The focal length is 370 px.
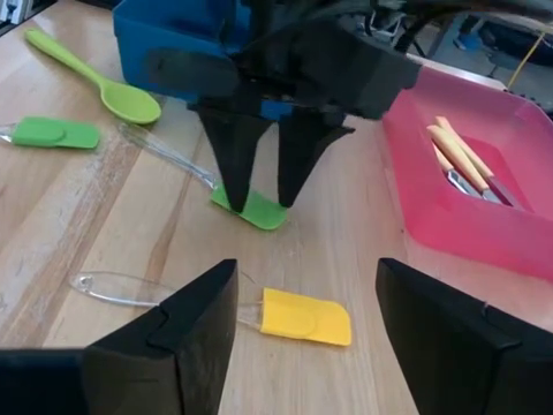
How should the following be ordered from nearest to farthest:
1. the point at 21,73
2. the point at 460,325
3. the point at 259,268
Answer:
the point at 460,325
the point at 259,268
the point at 21,73

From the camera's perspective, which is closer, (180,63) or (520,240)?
(180,63)

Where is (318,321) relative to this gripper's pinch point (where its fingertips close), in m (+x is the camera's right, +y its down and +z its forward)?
(0.017, 0.052, 0.129)

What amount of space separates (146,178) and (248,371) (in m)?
0.167

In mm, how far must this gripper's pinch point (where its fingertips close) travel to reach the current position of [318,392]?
133

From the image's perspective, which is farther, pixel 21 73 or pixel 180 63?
pixel 21 73

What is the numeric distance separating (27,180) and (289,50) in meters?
0.202

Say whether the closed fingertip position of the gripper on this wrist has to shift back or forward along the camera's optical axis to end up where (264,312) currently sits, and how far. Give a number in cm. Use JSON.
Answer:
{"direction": "forward", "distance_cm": 12.2}

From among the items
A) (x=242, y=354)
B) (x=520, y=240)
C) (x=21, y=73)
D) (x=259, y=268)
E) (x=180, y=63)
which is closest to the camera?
(x=180, y=63)

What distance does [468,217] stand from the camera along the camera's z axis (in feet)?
0.948

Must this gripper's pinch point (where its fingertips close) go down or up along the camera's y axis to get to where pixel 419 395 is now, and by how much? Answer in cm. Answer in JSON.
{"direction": "down", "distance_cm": 2.2}

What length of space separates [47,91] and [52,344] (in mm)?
247

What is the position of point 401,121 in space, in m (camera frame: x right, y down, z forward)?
(0.132, -0.091, 0.400)

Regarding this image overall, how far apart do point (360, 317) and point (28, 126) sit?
288 mm

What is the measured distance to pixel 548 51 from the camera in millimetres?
2327

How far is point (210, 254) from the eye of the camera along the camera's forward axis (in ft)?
0.850

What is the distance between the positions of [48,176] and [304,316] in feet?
0.677

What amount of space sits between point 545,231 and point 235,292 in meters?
0.291

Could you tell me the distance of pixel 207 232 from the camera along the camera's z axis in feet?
0.892

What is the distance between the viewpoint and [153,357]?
0.168ft

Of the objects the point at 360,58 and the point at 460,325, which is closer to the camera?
the point at 460,325

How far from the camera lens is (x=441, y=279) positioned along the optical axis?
30.2cm

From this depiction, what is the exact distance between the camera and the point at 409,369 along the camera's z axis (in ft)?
0.287

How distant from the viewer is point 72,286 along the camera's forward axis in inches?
8.52

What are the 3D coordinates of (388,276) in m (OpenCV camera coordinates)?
(0.029, 0.018, 0.098)

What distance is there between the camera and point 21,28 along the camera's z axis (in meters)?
0.404

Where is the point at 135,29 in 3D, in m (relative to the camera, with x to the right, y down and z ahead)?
(-0.127, -0.161, 0.338)
